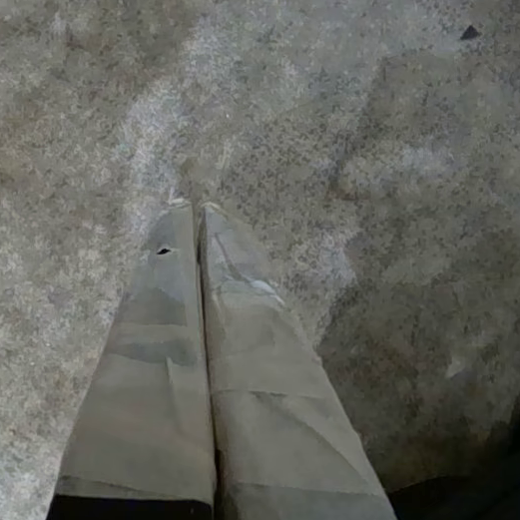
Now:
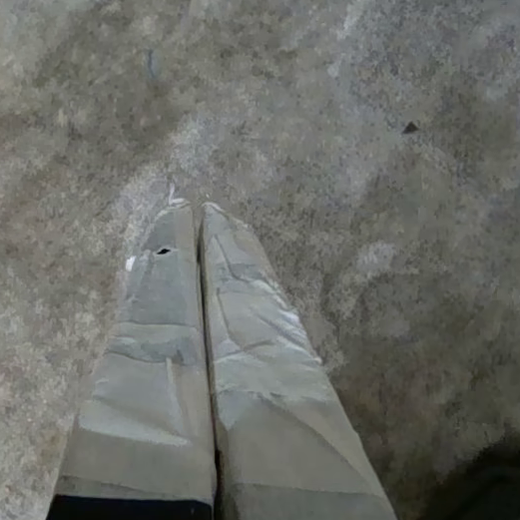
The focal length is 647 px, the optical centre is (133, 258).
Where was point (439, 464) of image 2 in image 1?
[471, 410]
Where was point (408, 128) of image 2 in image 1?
[467, 33]
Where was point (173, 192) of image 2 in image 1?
[187, 114]
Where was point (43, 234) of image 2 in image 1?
[41, 161]
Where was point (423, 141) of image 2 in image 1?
[484, 48]
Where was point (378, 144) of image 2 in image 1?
[430, 53]
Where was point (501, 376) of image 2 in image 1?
out of view
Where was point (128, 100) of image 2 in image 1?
[136, 1]
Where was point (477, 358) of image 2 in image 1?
out of view
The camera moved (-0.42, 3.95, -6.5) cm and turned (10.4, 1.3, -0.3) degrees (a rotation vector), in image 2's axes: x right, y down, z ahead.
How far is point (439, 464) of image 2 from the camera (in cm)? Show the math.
Match in image 1: (471, 410)
Lens distortion: small
Without the rotation = (471, 410) rotated by (-10.4, -1.3, 0.3) degrees = (472, 540)
Shift in y = 540 − 464 = 76 px
Pixels from centre = 540 − 258 = 282 px
Depth = (focal length × move down − pixels from centre × move ahead) ÷ shift = (647 × 3.95 − 282 × (-6.5)) ÷ 76 = (2555.65 − (-1833)) ÷ 76 = 4388.65 ÷ 76 = 57.7 cm
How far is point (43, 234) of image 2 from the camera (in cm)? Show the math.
Match in image 1: (41, 161)
Lens distortion: small
Without the rotation = (41, 161) rotated by (-10.4, -1.3, 0.3) degrees = (27, 279)
Shift in y = 279 − 234 = 45 px
Pixels from centre = 279 − 258 = 21 px
Depth = (focal length × move down − pixels from centre × move ahead) ÷ shift = (647 × 3.95 − 21 × (-6.5)) ÷ 45 = (2555.65 − (-136.5)) ÷ 45 = 2692.15 ÷ 45 = 59.8 cm
